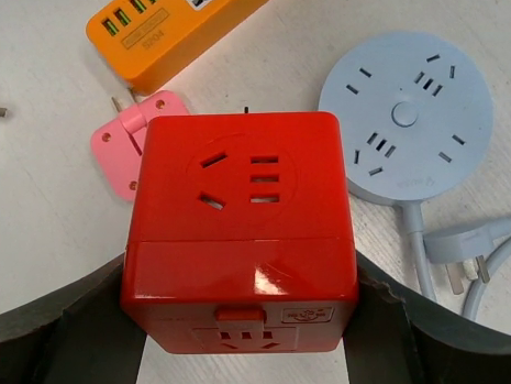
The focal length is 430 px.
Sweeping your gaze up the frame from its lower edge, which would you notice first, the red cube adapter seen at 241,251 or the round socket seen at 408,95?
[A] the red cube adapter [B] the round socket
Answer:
[A]
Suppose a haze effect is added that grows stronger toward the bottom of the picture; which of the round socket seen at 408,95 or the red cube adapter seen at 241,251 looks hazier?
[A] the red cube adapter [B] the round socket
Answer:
[A]
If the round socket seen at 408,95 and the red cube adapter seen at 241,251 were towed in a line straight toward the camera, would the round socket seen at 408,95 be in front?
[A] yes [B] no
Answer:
[B]
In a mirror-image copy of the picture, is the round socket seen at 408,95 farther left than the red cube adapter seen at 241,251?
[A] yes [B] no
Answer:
[A]
